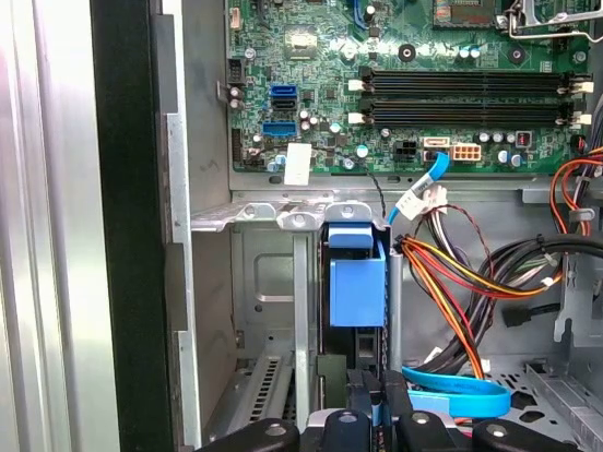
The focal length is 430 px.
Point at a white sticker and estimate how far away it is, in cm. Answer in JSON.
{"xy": [297, 169], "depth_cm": 23.7}
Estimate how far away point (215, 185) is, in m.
0.27
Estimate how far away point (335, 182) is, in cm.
30.6
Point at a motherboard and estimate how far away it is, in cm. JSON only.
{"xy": [379, 60], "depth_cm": 29.1}
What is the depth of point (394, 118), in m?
0.29
